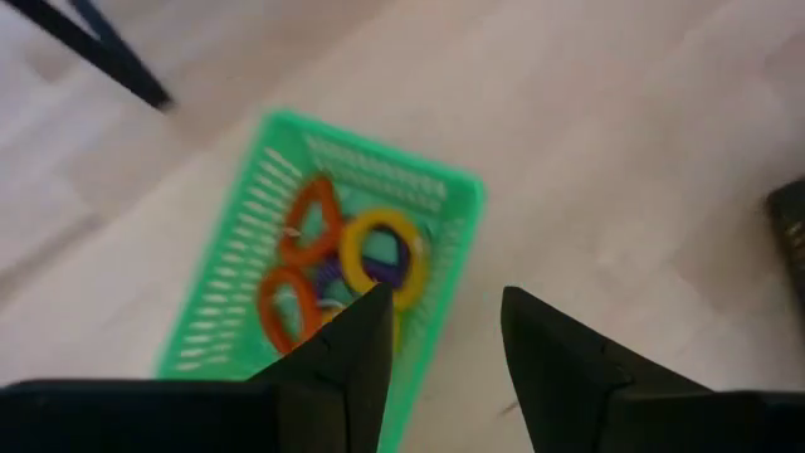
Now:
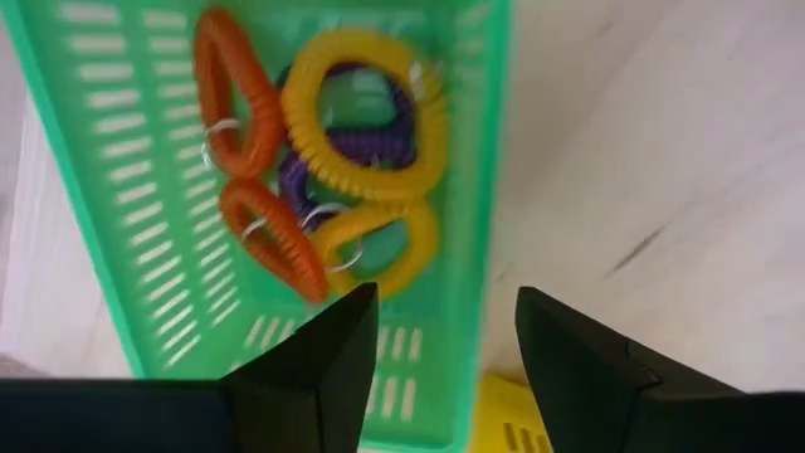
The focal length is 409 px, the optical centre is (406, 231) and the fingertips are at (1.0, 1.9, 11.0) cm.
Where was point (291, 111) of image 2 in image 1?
[344, 238]
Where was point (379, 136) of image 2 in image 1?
[386, 269]
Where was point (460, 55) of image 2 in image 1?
[445, 239]
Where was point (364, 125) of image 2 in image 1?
[379, 261]
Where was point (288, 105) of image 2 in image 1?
[344, 235]
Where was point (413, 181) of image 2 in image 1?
[397, 299]
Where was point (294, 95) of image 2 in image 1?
[351, 231]
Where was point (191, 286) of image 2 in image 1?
[213, 335]
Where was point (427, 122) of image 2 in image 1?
[415, 269]
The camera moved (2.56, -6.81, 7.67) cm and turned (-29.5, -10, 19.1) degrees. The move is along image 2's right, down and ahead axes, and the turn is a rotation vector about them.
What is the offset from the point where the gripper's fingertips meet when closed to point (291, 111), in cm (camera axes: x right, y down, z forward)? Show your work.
Match in image 1: (344, 238)
Lens distortion: small
With the camera's turn undone = (344, 238) rotated by (29.5, 10, -19.1) degrees = (381, 25)
Disparity in x = 381 - 291 = 90 px
Pixels from centre = 381 - 406 = -25 px
Depth = (focal length * move right - pixels from centre * move ahead) / disparity = (409 * 2.56 - (-25) * 7.67) / 90 = (1047.04 - (-191.75)) / 90 = 1238.79 / 90 = 13.8 cm
Right of the camera = (x - centre x) * depth / focal length = (291 - 406) * 13.8 / 409 = -3.9 cm
Down from the camera = (y - centre y) * depth / focal length = (111 - 231) * 13.8 / 409 = -4.0 cm
Offset = (right, down, depth) - fingertips = (-3.9, -4.0, 13.8) - (1.0, 1.9, 11.0) = (-4.9, -5.9, 2.8) cm
Between the fingers? no
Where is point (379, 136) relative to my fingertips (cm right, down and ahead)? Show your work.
Match in image 1: (386, 269)
Lens distortion: small
With the camera's turn undone = (386, 269) rotated by (29.5, 10, -19.1) degrees = (436, 43)
Disparity in y = 43 - 136 = -93 px
Pixels from centre = 43 - 231 = -188 px
Depth = (focal length * move down - pixels from centre * move ahead) / disparity = (409 * (-6.81) - (-188) * 7.67) / (-93) = (-2785.29 - (-1441.96)) / (-93) = -1343.33 / (-93) = 14.4 cm
Right of the camera = (x - centre x) * depth / focal length = (379 - 406) * 14.4 / 409 = -1.0 cm
Down from the camera = (y - centre y) * depth / focal length = (136 - 231) * 14.4 / 409 = -3.3 cm
Offset = (right, down, depth) - fingertips = (-1.0, -3.3, 14.4) - (1.0, 1.9, 11.0) = (-2.0, -5.2, 3.4) cm
Between the fingers? no
